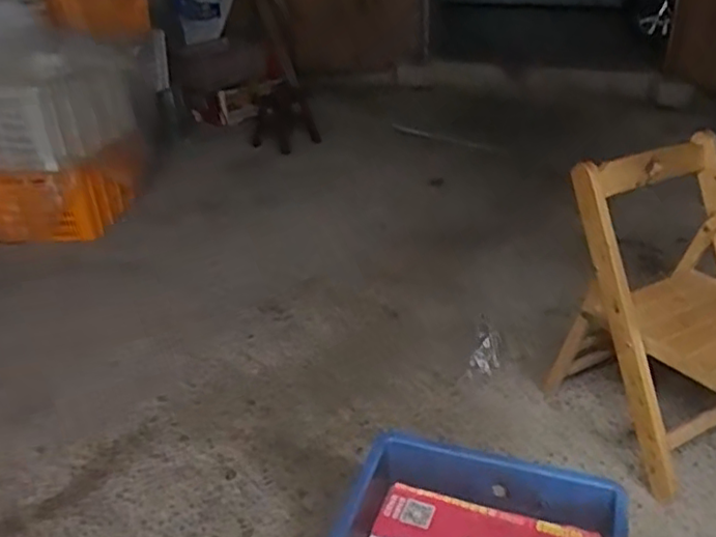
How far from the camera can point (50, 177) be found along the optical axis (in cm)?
195.0

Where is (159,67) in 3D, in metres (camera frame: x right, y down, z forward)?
(-0.704, -0.711, 2.381)

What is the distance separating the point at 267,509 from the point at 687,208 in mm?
1309

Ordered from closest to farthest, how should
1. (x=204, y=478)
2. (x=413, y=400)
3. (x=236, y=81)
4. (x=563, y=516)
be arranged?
(x=563, y=516) < (x=204, y=478) < (x=413, y=400) < (x=236, y=81)

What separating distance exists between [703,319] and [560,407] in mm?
340

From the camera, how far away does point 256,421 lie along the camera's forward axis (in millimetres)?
1372

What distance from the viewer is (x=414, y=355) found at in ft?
4.848

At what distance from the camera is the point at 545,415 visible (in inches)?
52.89

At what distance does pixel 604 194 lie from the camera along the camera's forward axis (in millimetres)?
1102

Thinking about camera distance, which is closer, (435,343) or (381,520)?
(381,520)

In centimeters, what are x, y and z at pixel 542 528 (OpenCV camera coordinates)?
(21.5, 30.3, 76.4)

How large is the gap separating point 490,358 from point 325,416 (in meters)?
0.388

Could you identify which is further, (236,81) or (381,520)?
(236,81)

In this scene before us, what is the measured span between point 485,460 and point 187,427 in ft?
2.702

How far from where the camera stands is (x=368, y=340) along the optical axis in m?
1.551

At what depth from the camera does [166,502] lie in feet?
4.023

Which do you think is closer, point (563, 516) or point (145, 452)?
point (563, 516)

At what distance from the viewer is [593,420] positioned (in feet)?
4.342

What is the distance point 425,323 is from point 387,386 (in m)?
0.184

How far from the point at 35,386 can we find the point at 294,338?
574mm

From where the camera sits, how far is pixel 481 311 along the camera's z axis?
1.866m

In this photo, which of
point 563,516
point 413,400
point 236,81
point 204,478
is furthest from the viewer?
point 236,81

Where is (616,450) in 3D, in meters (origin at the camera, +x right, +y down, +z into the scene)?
(0.511, 0.360, 1.292)
